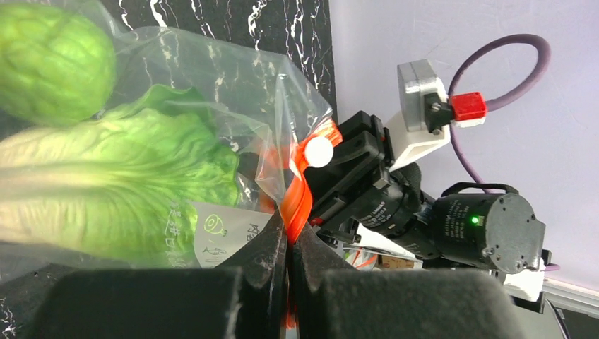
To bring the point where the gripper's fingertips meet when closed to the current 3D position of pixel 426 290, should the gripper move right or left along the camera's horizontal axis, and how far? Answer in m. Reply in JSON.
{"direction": "right", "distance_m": 0.016}

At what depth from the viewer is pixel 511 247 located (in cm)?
21.2

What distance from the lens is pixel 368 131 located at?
248 mm

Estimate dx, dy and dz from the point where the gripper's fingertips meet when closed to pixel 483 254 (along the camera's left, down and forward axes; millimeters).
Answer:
(-132, 38, 58)

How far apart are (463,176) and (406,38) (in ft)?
1.039

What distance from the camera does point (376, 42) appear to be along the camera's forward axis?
2.097 feet

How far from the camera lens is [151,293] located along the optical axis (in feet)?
0.104

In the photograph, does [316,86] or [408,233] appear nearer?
[408,233]

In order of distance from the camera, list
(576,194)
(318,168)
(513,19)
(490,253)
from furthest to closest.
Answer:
(576,194), (513,19), (318,168), (490,253)

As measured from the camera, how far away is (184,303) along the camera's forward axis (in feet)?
0.108

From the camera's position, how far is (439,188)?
709 mm

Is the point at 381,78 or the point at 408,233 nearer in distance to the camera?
the point at 408,233

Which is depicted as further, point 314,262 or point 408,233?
point 408,233

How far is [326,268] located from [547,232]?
0.758m

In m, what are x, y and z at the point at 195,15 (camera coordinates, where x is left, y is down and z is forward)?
(0.119, -0.190, 0.366)

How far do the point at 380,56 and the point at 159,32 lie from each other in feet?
1.535

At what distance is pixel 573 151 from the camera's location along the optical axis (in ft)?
1.762

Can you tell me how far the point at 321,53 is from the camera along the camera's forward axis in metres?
0.620

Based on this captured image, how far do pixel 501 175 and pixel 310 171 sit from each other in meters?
0.545

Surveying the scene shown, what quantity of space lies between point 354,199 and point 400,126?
6.7 cm

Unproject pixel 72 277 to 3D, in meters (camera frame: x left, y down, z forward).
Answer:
(0.025, 0.012, 0.033)

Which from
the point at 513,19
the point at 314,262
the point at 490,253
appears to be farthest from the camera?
the point at 513,19

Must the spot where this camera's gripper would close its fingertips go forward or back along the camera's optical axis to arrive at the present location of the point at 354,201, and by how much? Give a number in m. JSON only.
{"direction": "forward", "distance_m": 0.095}

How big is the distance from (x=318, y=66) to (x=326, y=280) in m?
0.623

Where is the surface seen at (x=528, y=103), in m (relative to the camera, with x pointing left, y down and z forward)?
(-0.420, -0.124, 0.542)

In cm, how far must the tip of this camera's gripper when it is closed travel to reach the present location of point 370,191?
10.6

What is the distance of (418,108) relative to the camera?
21.3 centimetres
